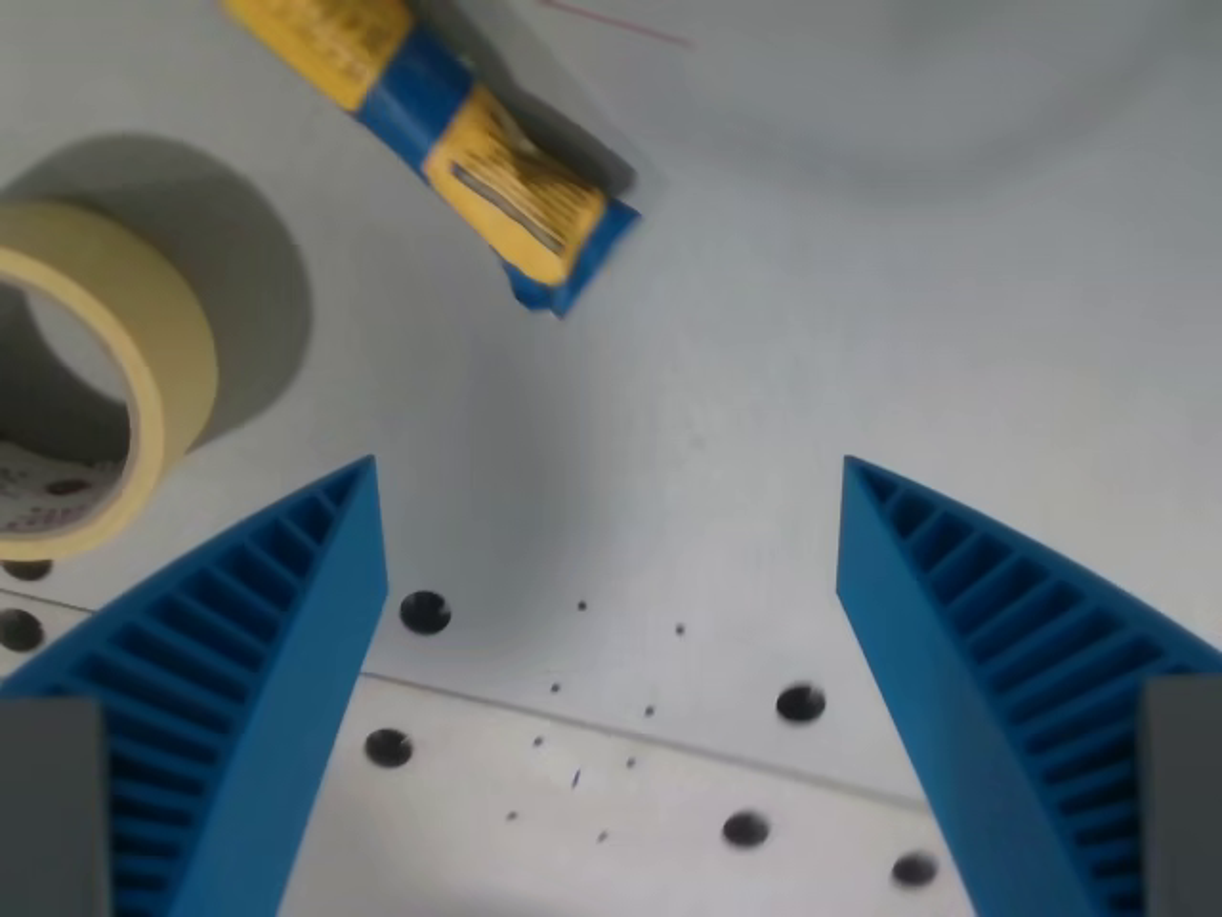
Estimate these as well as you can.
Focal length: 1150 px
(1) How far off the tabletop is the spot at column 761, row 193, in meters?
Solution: 0.000 meters
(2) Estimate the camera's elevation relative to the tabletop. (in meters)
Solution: 0.347 meters
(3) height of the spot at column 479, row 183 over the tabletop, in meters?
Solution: 0.032 meters
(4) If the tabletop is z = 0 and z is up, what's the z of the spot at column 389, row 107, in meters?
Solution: 0.032 meters
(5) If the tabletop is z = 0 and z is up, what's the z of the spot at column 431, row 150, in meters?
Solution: 0.032 meters
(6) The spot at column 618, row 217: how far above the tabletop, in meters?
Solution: 0.018 meters
